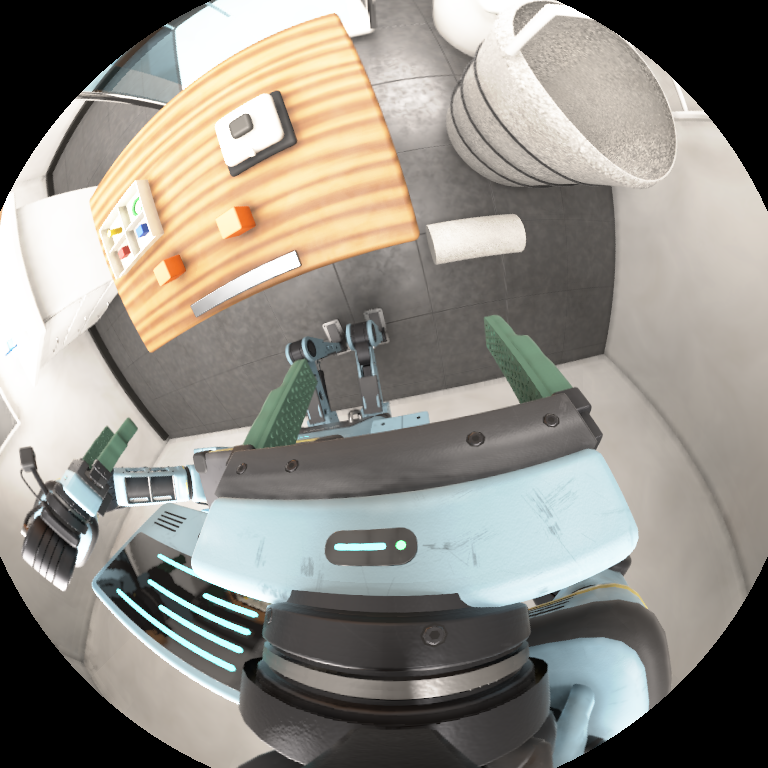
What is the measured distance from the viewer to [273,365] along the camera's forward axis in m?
1.434

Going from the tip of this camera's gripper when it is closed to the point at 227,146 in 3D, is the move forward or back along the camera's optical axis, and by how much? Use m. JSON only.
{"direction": "forward", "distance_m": 0.048}

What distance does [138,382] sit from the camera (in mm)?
1555

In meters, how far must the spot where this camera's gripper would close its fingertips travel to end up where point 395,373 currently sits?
1.302

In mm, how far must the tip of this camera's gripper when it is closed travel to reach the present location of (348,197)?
297

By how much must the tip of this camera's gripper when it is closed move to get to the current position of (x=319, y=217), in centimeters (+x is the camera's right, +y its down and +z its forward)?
(-10.3, -23.0, 16.4)

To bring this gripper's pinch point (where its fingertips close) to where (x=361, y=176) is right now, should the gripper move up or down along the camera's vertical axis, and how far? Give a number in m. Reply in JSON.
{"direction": "up", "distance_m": 0.278}

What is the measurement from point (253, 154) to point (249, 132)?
42 millimetres

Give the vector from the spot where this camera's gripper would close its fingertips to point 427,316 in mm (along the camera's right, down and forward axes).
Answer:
(213, -321, 1086)

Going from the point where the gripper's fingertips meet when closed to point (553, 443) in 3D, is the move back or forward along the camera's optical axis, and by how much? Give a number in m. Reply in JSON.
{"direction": "back", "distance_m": 0.102}

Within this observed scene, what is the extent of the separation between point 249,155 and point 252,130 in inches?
1.72

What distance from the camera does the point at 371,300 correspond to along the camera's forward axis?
1195 mm

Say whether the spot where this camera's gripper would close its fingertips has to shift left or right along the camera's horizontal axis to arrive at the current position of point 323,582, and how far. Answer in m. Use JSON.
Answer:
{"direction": "left", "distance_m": 0.018}

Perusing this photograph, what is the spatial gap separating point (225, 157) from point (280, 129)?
0.092 meters

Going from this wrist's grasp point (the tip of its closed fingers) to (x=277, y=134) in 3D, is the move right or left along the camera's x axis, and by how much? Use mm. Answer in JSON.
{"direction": "left", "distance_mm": 152}

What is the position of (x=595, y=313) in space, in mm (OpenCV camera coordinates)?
(1300, -433, 1135)

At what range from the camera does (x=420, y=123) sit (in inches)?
26.12

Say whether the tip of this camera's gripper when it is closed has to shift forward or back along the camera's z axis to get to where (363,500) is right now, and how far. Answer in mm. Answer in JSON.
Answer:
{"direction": "back", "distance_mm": 99}

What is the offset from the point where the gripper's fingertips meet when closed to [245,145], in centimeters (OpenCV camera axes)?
(-20.2, -31.6, 5.3)

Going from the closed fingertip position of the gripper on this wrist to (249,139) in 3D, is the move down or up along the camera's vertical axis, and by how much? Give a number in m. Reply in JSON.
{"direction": "up", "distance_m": 0.323}
